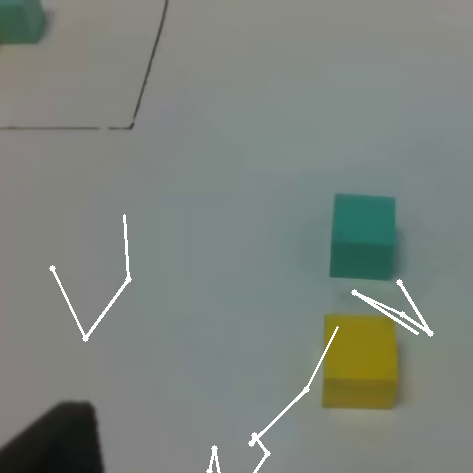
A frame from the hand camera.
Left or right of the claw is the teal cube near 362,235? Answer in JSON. {"estimate": "right"}
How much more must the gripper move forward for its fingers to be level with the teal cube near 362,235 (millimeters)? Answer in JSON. {"estimate_mm": 272}
